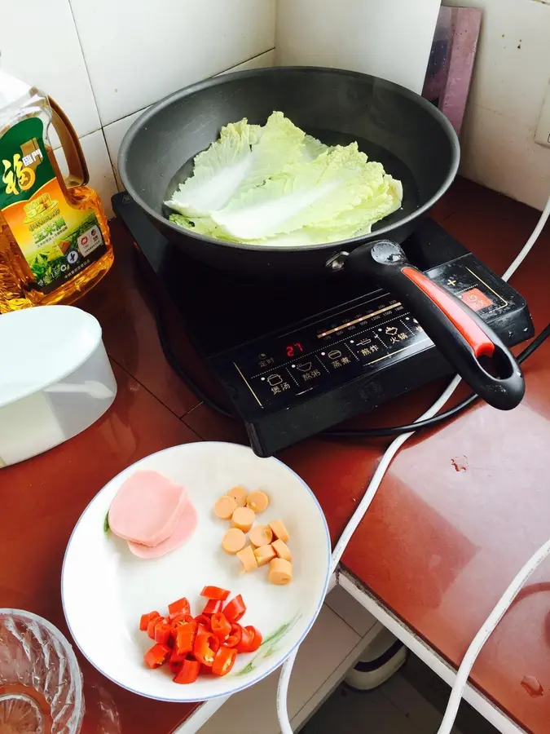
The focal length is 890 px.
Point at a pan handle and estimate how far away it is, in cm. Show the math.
Pixel: (445, 323)
Opposite edges: (365, 243), (521, 398)
Apparent size = √((521 − 365)² + (398 − 243)²) = 220 px
Real size ≈ 15.4 cm
Distance = focal length × real size ÷ apparent size = 890 × 15.4 ÷ 220 = 62.3 cm
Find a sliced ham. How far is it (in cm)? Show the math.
Pixel: (147, 508)
Opposite edges: (115, 534), (175, 484)
Apparent size = √((175 − 115)² + (534 − 484)²) = 78 px
Real size ≈ 5.9 cm
Distance = focal length × real size ÷ apparent size = 890 × 5.9 ÷ 78 = 67.3 cm
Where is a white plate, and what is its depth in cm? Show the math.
Pixel: (193, 567)
Opposite edges: (71, 633), (320, 510)
Apparent size = √((320 − 71)² + (633 − 510)²) = 278 px
Real size ≈ 20.2 cm
Distance = focal length × real size ÷ apparent size = 890 × 20.2 ÷ 278 = 64.7 cm
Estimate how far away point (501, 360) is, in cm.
62.3
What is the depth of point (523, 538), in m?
0.670
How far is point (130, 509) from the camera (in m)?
0.665
